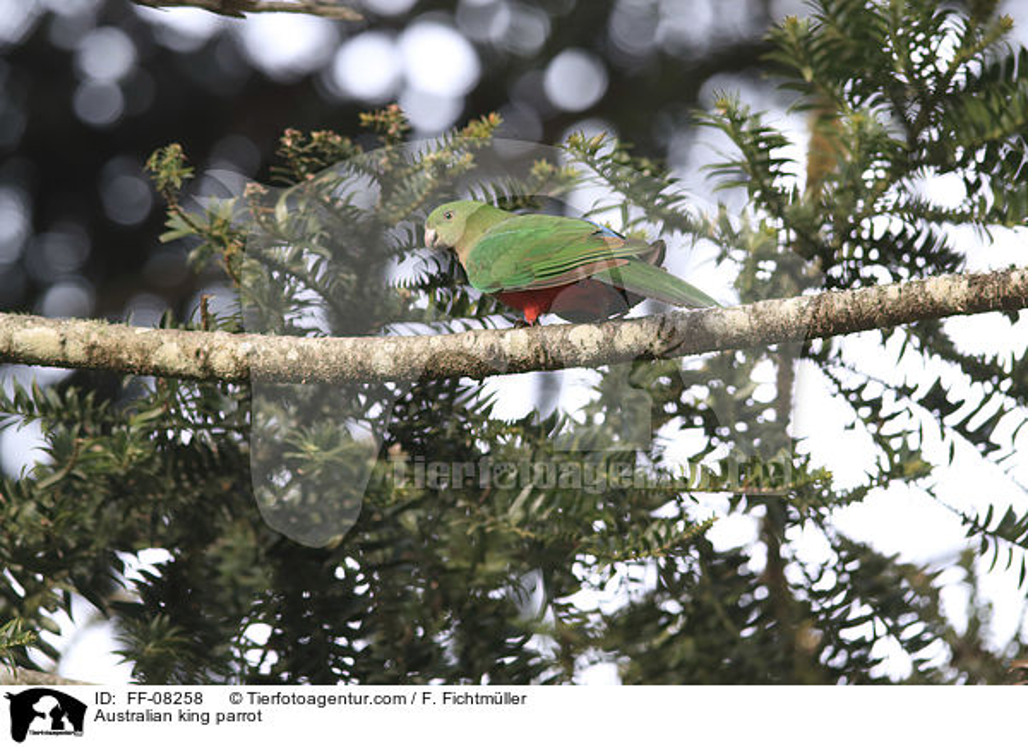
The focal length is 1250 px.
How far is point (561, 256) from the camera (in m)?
1.611
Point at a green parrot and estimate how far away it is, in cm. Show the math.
Location: (555, 262)
Opposite edges: (425, 232), (717, 304)
Span in pixels = √((717 - 425)² + (304 - 232)²) = 301 px
Actual span ≈ 39.0 cm
Distance from the camera = focal length × actual span / span in pixels = 1250 × 39.0 / 301 = 162.0 cm
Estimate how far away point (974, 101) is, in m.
1.681
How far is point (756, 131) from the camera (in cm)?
165.4
